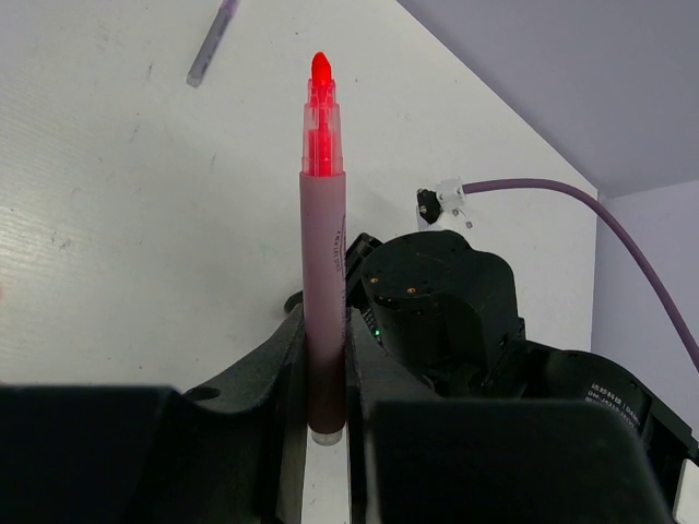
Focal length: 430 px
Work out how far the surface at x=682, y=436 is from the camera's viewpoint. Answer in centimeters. It's 20.0 centimeters away.
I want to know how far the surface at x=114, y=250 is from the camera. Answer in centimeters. I'd estimate 32.1 centimeters.
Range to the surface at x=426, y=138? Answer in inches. Roughly 21.8 inches.
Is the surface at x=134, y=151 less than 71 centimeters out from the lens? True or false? true
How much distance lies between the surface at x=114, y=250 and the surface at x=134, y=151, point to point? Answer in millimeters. Roughly 81 millimeters in a straight line.
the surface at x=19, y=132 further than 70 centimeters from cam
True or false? false
